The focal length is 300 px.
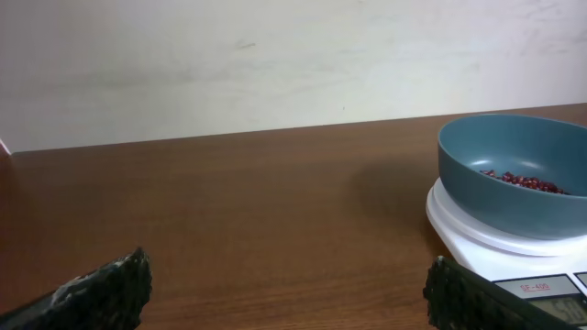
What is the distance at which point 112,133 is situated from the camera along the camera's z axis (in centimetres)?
61.1

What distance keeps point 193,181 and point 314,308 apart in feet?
0.946

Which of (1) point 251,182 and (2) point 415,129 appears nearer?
(1) point 251,182

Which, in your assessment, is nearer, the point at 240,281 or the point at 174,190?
the point at 240,281

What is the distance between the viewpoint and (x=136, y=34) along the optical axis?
1.717ft

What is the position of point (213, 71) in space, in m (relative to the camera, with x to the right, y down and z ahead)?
(-0.153, -0.178, 0.563)

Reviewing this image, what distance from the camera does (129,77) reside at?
0.558 metres

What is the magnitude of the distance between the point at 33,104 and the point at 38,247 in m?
0.361

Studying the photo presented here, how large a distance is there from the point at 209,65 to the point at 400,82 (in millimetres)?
373

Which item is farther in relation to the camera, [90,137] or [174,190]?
[90,137]

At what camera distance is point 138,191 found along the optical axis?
17.91 inches

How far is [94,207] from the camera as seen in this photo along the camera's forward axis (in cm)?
42.7

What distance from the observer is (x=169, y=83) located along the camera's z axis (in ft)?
1.866

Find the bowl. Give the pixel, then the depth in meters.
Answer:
(514, 170), 0.356 meters

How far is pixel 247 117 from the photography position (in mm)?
613

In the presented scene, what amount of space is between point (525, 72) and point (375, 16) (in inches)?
13.30

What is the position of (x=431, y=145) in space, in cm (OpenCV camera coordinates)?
(24.2, -3.6, 52.3)

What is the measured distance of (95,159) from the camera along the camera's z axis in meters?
0.560
